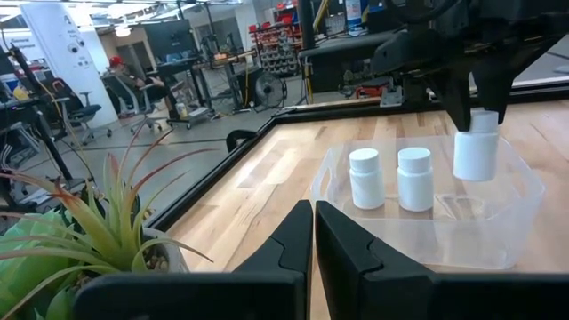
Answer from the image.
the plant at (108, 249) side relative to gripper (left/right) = left
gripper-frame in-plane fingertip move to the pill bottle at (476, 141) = 7.1 in right, 0.9 in down
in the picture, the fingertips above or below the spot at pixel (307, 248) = above
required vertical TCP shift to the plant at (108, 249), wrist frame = 1.3 in down
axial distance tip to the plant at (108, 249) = 0.8 in
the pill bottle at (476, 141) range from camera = 11.3 in
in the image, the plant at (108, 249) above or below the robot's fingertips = below
